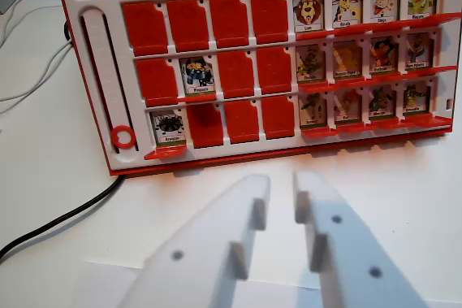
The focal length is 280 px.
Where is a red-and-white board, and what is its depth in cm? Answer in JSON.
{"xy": [97, 88], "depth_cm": 22.1}
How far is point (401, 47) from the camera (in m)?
0.24
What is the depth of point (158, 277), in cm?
6.1
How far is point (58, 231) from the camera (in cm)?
23.2
